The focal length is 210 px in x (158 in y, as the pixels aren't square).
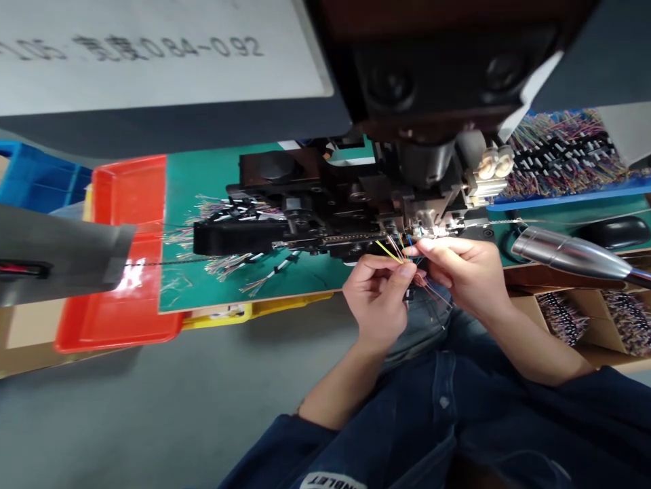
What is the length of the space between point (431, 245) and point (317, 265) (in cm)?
21.6

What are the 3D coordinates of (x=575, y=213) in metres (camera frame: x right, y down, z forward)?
(0.392, -0.069, 0.229)

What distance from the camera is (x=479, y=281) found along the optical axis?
16.5 cm

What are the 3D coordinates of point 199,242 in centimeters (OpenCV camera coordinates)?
(-10.6, -0.2, 25.3)

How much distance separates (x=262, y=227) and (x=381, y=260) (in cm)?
12.5

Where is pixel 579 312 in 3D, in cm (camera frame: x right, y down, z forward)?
(103.6, 39.0, 58.2)

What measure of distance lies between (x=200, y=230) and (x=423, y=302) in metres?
0.325

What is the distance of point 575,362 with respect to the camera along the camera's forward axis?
0.174 m

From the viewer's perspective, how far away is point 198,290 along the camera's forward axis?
0.427 meters

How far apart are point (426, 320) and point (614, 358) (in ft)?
3.057

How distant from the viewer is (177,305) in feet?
1.419

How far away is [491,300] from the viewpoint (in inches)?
6.58

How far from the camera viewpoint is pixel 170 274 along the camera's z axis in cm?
45.8

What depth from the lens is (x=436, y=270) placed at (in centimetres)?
19.6

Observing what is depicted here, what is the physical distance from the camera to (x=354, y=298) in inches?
9.37

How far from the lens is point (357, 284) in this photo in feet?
0.772

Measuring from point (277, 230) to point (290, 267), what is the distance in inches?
5.87
